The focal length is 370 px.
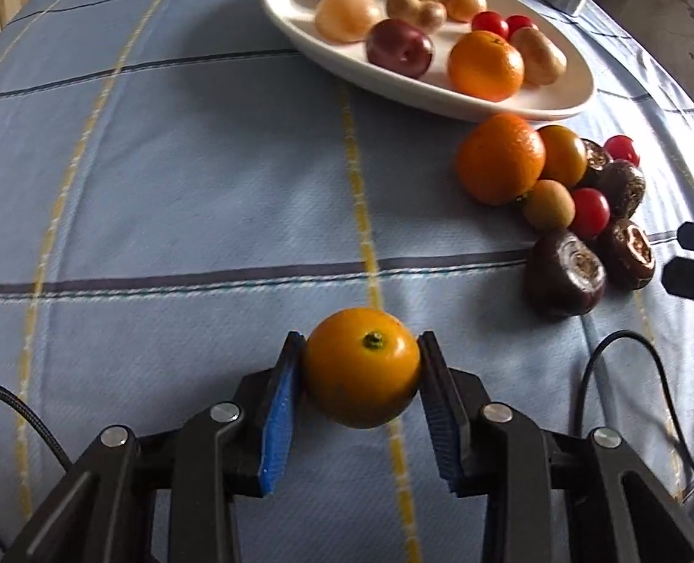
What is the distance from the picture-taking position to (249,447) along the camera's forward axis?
0.242 ft

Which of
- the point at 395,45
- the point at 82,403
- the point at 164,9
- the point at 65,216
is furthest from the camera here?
the point at 164,9

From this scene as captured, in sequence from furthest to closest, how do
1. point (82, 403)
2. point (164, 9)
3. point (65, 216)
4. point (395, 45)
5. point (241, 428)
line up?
point (164, 9)
point (395, 45)
point (65, 216)
point (82, 403)
point (241, 428)

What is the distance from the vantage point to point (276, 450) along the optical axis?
78 millimetres

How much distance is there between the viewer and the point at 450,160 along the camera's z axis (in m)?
0.189

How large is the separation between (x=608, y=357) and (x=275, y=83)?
0.795 feet

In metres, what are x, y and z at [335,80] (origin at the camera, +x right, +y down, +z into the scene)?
(-0.008, -0.124, 0.207)

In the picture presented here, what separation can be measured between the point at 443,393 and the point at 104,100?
0.247 m

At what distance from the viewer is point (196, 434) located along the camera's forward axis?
0.071 metres

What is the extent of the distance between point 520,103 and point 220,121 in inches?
7.55

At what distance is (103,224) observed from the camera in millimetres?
149

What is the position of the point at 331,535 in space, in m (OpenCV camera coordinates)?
(-0.006, 0.092, 0.112)

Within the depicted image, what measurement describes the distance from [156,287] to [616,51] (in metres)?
0.577

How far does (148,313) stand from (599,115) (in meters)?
0.353

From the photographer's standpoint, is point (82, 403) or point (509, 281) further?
point (509, 281)

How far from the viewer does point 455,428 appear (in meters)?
0.075

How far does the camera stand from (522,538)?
0.045 metres

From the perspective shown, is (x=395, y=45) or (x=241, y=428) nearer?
(x=241, y=428)

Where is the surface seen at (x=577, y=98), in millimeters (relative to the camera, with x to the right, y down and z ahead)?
(156, -121, 194)

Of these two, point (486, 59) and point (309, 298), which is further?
point (486, 59)

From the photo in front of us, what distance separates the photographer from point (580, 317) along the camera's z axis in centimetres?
15.9

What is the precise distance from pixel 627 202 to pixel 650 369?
3.79 inches

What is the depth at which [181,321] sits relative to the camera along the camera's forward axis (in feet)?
0.451
